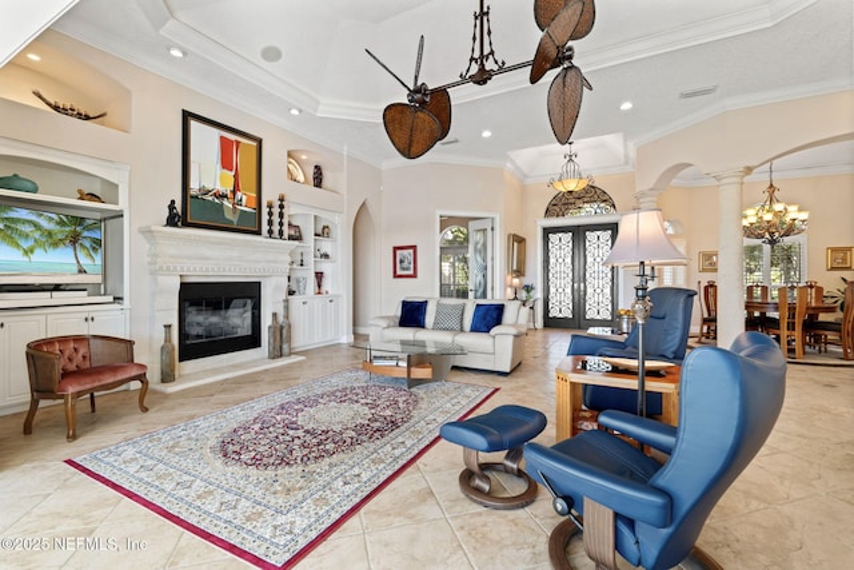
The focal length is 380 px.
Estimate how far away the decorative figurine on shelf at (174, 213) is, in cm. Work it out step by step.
Edge pixels: (174, 199), (170, 227)
Real size ~ 30.8 cm
Size in pixels = sqrt((174 - 170)**2 + (227 - 199)**2) = 28 px
Distance = focal length * real size / size in pixels = 380 * 30.8 / 28 = 418.0 cm
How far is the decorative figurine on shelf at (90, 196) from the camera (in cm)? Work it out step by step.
Edge pixels: (76, 193), (105, 201)
Real size ~ 29.4 cm
Size in pixels = sqrt((105 - 76)**2 + (201 - 193)**2) = 30 px
Distance = focal length * real size / size in pixels = 380 * 29.4 / 30 = 372.4 cm
